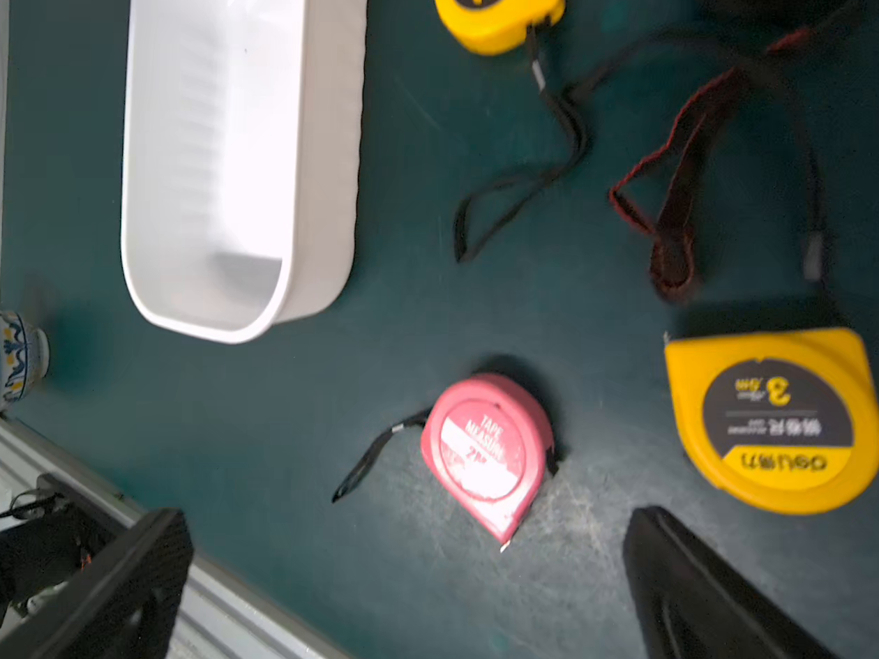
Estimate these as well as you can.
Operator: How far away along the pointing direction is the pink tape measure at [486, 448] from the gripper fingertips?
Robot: Around 3.7 in to go.
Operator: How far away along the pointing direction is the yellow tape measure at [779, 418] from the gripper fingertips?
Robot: Around 2.3 in to go.
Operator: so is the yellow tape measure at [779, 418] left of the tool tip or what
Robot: no
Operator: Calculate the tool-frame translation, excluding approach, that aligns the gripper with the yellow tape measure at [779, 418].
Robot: Go 5.0 in right and 0.9 in down.
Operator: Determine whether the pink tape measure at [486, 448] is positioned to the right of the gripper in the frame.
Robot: yes
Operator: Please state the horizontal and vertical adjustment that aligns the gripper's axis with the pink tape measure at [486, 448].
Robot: You'd move 1.6 in right and 2.8 in down.
